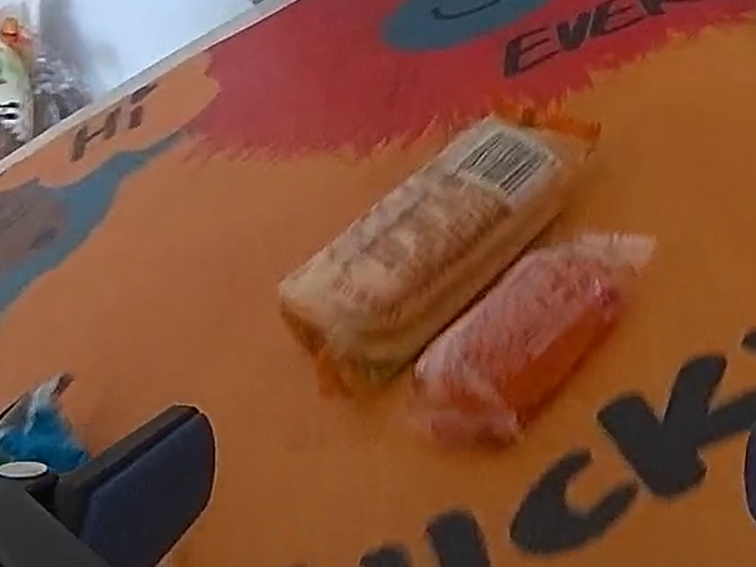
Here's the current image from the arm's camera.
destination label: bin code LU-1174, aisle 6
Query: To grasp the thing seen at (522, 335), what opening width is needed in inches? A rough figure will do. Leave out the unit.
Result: 1
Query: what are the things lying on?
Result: a colourful surface, mostly orange, with lettering on it
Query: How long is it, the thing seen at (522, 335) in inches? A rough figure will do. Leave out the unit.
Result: 3
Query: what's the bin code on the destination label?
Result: the bin code is LU-1174.
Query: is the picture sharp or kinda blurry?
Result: kinda blurry, like motion blur
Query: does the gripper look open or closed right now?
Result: it looks open, with its fingers spread apart.
